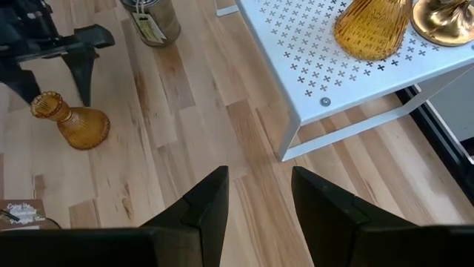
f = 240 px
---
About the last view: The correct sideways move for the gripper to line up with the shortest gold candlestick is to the left.
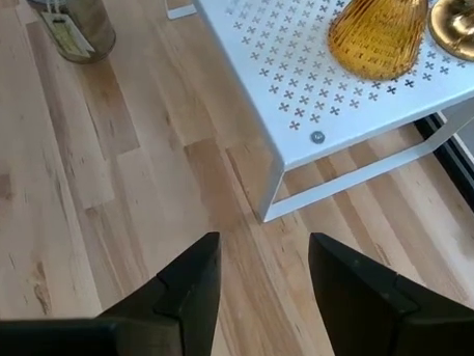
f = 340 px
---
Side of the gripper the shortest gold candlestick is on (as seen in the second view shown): right
